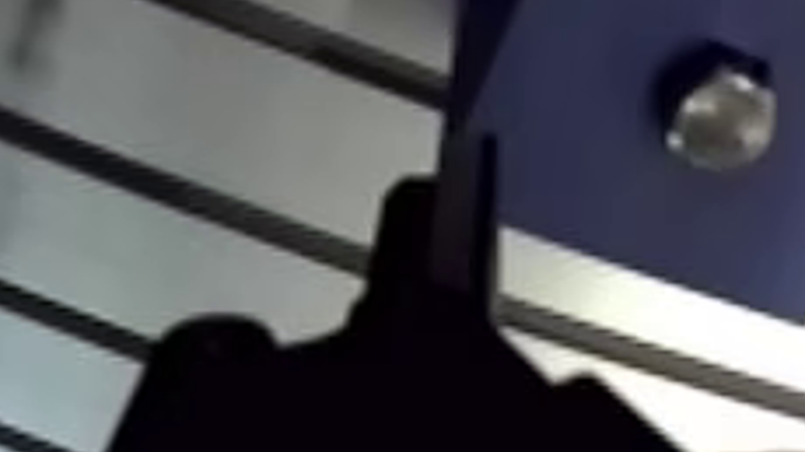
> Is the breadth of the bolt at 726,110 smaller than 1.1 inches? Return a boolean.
True
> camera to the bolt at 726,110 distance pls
Approximately 218 millimetres.
